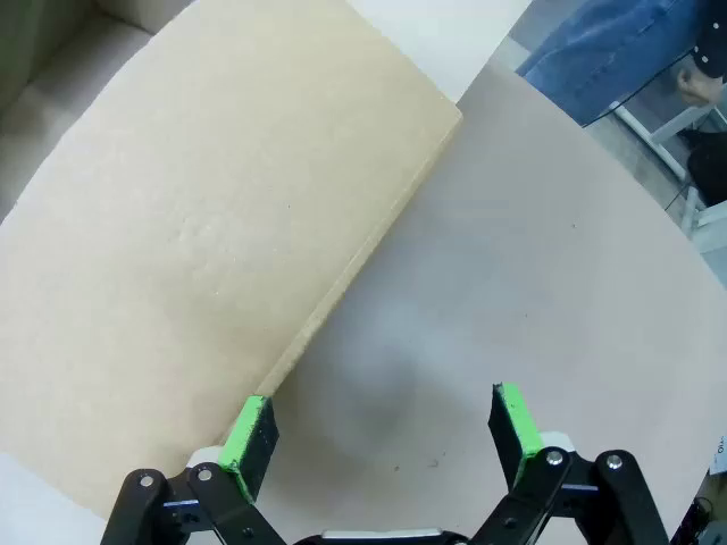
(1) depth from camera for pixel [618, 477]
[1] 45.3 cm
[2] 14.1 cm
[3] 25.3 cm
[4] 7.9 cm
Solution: 4
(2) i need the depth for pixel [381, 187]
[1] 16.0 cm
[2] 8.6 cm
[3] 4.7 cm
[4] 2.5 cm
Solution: 1
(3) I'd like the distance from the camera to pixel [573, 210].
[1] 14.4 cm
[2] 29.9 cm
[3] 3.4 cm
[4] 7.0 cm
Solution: 2
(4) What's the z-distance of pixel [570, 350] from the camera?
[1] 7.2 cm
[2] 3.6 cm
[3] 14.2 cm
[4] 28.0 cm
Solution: 4
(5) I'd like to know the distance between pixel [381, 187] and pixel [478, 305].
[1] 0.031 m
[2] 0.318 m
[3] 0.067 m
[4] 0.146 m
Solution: 4
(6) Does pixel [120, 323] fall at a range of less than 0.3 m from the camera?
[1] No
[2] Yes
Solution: 2
